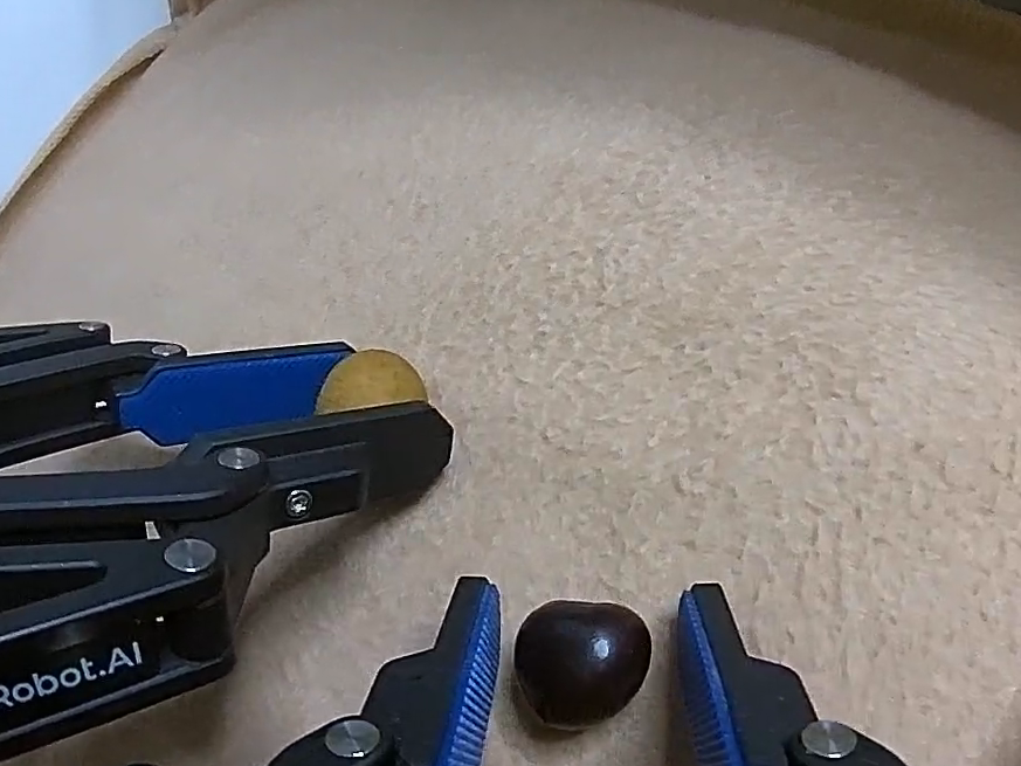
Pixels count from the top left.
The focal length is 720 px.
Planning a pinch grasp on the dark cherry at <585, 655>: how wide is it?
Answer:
23 mm
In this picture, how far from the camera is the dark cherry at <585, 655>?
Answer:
113 mm
